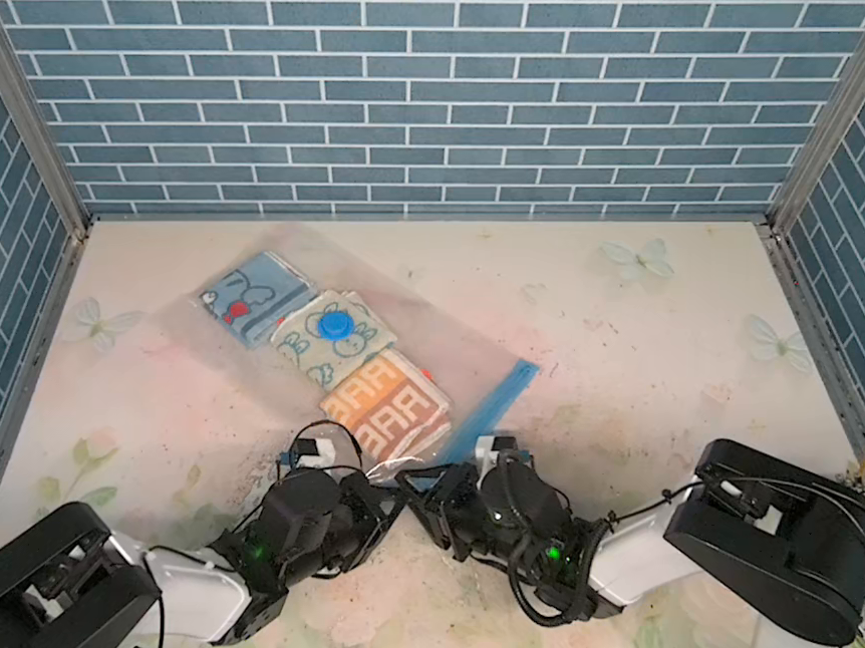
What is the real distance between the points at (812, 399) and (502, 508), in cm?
58.7
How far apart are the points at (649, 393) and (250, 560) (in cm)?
59.8
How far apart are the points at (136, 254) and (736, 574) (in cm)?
98.2
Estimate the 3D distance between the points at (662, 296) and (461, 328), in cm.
32.7
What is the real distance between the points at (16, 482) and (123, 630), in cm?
57.3
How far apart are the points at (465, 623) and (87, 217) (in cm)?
90.2
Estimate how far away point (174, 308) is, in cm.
111.3
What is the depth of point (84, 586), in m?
0.50
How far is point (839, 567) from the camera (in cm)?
48.4
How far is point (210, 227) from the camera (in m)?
1.24
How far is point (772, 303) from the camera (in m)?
1.15
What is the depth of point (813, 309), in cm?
118.6
